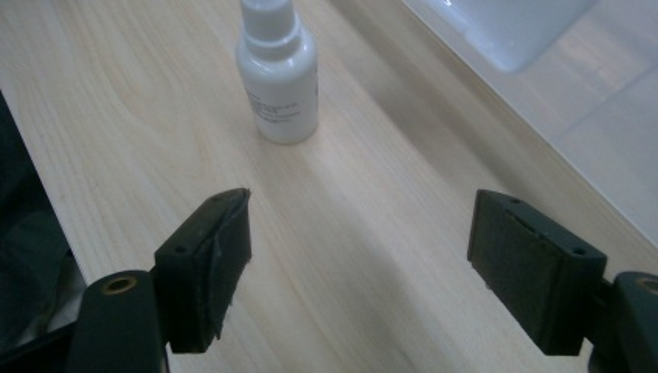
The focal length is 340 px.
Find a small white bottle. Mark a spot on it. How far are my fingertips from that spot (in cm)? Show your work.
Where the fingertips would meet: pixel (355, 206), depth ≈ 11.2 cm
Small white bottle: pixel (275, 53), depth ≈ 11.7 cm
Ahead = object depth - fingertip depth = 11.7 - 11.2 = 0.5 cm
Right of the fingertips ≈ -2.7 cm
Down from the fingertips ≈ -5.3 cm
Distance = √(ahead² + right² + down²) = √(0.5² + (-2.7)² + (-5.3)²) = 6.0 cm
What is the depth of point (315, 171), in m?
0.164
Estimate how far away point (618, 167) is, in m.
0.167
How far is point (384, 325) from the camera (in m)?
0.141
